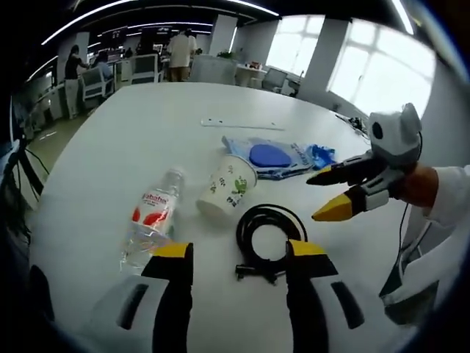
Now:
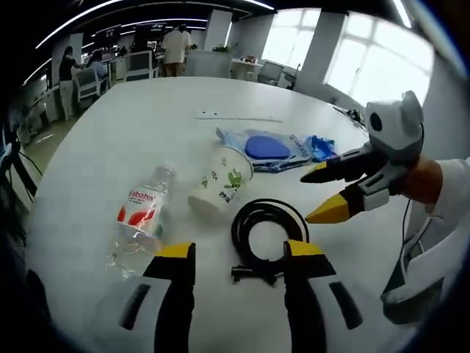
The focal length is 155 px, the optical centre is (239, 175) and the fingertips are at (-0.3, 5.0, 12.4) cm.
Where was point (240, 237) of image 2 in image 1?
[244, 238]
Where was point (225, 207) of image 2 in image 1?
[231, 210]
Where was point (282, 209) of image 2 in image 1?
[283, 214]
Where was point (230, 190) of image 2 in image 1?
[236, 196]
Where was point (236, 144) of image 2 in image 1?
[241, 152]
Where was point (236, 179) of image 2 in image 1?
[242, 185]
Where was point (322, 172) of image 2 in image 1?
[326, 176]
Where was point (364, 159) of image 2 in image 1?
[365, 165]
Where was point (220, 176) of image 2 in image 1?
[228, 182]
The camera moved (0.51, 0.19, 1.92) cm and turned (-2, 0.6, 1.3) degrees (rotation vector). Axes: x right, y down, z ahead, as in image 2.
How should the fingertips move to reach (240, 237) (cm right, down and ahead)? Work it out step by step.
Same point in image 1: (244, 238)
Lens distortion: small
Without the rotation = (244, 238) rotated by (2, -0.6, -1.3) degrees = (244, 232)
Parallax in y = 232 - 237 = -5 px, too small to triangulate
Estimated depth ≈ 17.7 cm
Right of the camera ≈ 0.1 cm
Down from the camera ≈ 7.5 cm
From the fingertips = (right, down, depth) - fingertips = (0.1, 7.5, 17.7) - (-0.3, 5.0, 12.4) = (0.4, 2.5, 5.3) cm
Between the fingers? no
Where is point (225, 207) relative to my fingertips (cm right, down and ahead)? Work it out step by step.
Same point in image 1: (231, 210)
Lens distortion: small
Without the rotation = (231, 210) rotated by (2, -0.6, -1.3) degrees = (230, 205)
Parallax in x = 230 - 225 = 5 px, too small to triangulate
Estimated depth ≈ 17.1 cm
Right of the camera ≈ -1.7 cm
Down from the camera ≈ 3.6 cm
From the fingertips = (right, down, depth) - fingertips = (-1.7, 3.6, 17.1) - (-0.3, 5.0, 12.4) = (-1.4, -1.4, 4.7) cm
Between the fingers? no
